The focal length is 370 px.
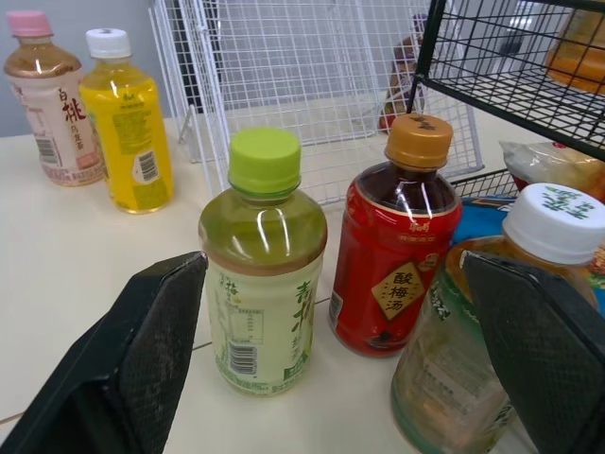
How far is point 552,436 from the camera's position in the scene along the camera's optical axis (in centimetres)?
6.6

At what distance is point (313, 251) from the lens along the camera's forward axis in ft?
0.57

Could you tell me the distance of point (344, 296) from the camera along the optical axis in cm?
23.8

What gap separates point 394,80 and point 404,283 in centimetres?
38.0

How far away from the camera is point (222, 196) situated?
0.578 ft

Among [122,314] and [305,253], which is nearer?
[122,314]

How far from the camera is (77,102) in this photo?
1.168ft

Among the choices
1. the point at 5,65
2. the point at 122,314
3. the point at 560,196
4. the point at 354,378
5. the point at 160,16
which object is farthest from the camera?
the point at 160,16

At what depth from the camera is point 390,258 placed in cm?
19.8

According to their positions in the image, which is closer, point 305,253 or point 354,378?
point 305,253

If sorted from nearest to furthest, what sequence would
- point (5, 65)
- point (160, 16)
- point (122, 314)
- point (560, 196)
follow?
point (122, 314), point (560, 196), point (5, 65), point (160, 16)

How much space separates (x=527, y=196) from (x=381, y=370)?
0.529ft

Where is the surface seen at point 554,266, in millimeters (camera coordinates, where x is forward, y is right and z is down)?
(133, 92, 14)

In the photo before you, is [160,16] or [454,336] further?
[160,16]

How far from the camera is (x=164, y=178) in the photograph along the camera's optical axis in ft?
1.19

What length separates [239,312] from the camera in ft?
0.59

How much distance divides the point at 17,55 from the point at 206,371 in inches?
12.97

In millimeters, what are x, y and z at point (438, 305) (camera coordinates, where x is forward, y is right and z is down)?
(164, 60, 35)

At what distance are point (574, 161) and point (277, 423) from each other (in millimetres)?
293

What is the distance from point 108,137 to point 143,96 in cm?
4.7

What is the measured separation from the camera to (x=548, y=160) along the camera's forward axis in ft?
0.97

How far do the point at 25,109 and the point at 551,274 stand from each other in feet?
1.41

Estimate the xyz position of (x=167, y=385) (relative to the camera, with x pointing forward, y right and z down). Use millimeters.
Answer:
(71, -27, 31)
